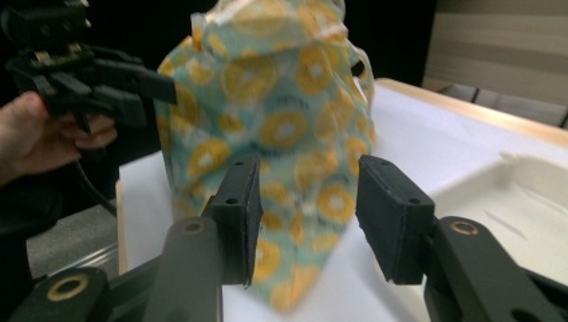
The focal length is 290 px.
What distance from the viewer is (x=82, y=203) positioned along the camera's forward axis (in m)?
1.280

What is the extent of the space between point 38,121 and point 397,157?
1.278ft

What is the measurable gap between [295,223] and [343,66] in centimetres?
16.4

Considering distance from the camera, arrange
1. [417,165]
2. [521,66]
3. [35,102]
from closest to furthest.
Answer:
[35,102]
[417,165]
[521,66]

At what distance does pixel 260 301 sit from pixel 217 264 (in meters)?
0.213

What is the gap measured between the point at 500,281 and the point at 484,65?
5.673 feet

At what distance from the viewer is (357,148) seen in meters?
0.315

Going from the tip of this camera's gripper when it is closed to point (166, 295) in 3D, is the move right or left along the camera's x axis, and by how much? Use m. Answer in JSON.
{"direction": "left", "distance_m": 0.030}

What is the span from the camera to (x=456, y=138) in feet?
1.327

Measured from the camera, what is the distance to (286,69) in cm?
25.8

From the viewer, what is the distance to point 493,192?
301 millimetres

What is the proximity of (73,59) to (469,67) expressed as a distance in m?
1.716

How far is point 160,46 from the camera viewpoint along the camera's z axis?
1.131 metres

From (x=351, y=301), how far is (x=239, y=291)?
98 mm

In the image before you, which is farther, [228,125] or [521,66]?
[521,66]

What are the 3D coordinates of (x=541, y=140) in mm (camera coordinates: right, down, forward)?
(344, -27, 384)

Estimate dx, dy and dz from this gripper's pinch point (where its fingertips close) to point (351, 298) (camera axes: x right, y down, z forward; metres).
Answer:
(0.047, 0.107, 0.126)

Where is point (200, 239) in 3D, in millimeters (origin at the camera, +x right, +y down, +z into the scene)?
(-19, 18, 66)

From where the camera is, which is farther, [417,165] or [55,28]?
[417,165]

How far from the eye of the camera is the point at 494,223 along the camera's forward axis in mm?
272

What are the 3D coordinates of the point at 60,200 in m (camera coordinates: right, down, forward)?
(-0.281, 0.051, 0.364)

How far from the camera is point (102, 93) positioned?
21.7cm

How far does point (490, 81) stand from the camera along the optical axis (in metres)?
1.422

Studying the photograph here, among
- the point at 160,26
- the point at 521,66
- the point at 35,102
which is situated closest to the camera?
the point at 35,102

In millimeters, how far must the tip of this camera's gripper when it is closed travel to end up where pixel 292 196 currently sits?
170

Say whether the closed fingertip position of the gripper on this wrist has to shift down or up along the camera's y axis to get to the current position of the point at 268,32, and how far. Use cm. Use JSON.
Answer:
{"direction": "up", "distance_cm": 11.5}

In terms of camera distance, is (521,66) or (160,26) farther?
(521,66)
